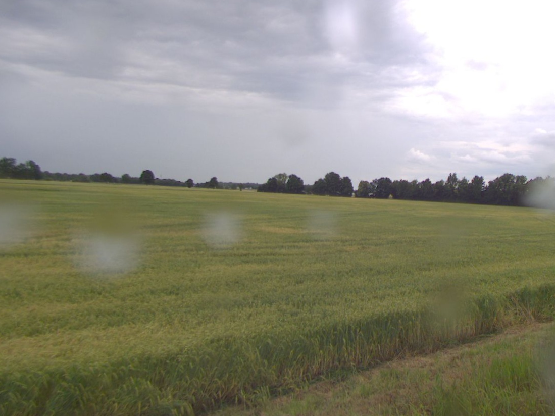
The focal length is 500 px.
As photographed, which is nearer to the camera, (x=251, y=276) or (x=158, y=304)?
(x=158, y=304)

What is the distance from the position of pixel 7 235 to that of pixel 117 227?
6104 millimetres

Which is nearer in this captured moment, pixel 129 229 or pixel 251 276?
pixel 251 276

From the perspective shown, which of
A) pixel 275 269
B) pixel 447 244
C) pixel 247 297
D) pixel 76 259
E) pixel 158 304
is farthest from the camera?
pixel 447 244

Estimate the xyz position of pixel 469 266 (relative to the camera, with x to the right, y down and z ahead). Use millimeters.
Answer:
(6537, 1933, 16334)

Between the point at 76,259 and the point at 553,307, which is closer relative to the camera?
the point at 553,307

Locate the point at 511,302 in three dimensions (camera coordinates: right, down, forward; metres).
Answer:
(5.15, 2.01, 10.43)

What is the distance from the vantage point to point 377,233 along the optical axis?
3114cm

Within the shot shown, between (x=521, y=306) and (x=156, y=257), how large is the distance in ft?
36.1

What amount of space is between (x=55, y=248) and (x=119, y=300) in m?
8.53

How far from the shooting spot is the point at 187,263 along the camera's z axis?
50.3 feet

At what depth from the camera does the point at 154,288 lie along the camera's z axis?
11076 millimetres

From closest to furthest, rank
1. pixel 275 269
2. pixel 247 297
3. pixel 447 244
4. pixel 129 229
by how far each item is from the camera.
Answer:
pixel 247 297 → pixel 275 269 → pixel 447 244 → pixel 129 229

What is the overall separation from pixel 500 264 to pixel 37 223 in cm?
2436

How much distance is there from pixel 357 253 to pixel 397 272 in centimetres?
514

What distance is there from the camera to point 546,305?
10.7 metres

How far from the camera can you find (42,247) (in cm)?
1782

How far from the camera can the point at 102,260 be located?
15.7 metres

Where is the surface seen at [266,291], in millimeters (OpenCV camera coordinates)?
(-196, 1717, 10802)

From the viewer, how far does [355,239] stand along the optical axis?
86.3 feet

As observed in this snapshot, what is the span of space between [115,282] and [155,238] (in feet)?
35.3

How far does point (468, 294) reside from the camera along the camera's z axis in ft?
31.9

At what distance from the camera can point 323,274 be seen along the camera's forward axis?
45.7 ft
